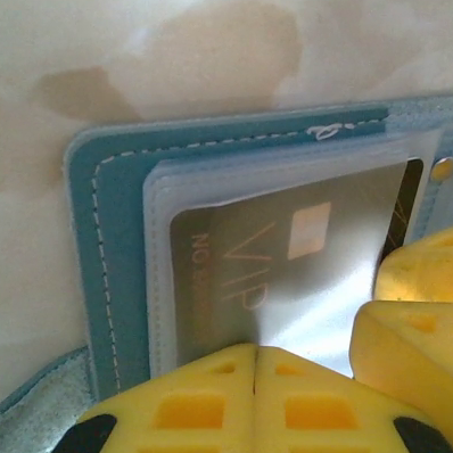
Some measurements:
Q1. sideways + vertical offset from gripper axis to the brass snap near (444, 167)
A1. The sideways and vertical offset from the gripper's axis to the brass snap near (444, 167) is 1.7 in right and 1.4 in up.

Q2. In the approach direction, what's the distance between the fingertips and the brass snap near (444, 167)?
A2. Around 1.0 in forward.

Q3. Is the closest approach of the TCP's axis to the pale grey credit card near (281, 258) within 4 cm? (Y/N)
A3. Y

